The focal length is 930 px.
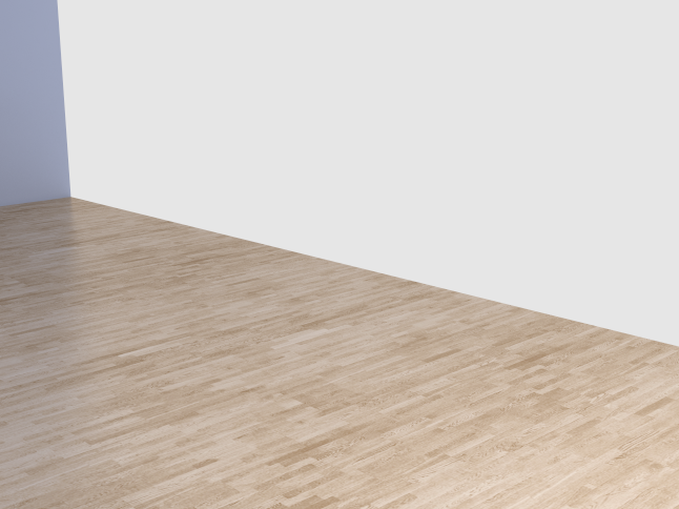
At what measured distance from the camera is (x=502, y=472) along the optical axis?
255cm

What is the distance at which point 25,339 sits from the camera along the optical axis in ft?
12.2

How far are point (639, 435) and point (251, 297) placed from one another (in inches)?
78.7

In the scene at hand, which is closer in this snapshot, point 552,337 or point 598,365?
point 598,365

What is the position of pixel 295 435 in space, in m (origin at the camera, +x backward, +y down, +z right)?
(-2.80, 0.54, -0.13)

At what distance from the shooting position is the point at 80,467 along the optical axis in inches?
103

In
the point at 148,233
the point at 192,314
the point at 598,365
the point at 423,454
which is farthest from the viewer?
the point at 148,233

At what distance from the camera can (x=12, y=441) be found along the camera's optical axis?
9.12 feet

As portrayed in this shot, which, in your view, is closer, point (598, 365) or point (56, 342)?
point (598, 365)

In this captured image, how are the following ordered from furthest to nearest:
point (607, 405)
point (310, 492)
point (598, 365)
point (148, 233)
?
point (148, 233), point (598, 365), point (607, 405), point (310, 492)

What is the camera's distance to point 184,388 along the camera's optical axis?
3.17 m

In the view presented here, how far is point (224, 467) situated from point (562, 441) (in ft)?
3.20

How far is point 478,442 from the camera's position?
8.99 feet

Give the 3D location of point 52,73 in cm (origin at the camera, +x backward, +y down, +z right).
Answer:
(-678, -134, -212)

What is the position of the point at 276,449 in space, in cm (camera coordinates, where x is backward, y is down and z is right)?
(-270, 56, -18)

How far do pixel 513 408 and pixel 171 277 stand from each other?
2.20m

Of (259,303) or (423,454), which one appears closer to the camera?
(423,454)

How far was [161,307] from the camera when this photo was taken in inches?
162

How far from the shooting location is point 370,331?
375 centimetres

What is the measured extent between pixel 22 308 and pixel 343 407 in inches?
72.1

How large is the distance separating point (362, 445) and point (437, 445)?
0.22m

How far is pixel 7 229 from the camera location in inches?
230

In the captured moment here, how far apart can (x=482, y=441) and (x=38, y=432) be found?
133 centimetres
